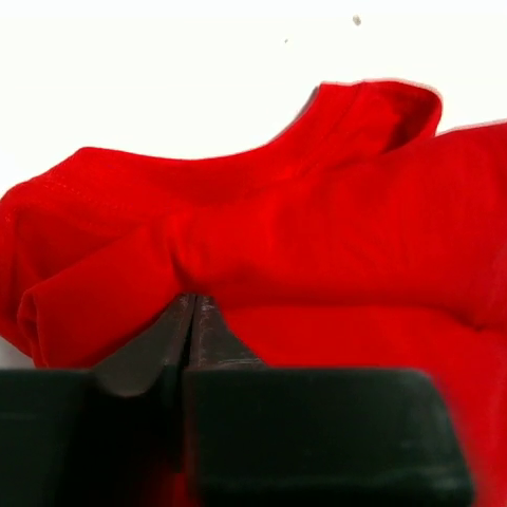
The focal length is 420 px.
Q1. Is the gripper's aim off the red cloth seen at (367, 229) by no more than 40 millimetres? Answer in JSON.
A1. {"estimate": false}

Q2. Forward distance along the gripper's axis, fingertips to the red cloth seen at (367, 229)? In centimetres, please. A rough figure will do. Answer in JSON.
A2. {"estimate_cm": 4}

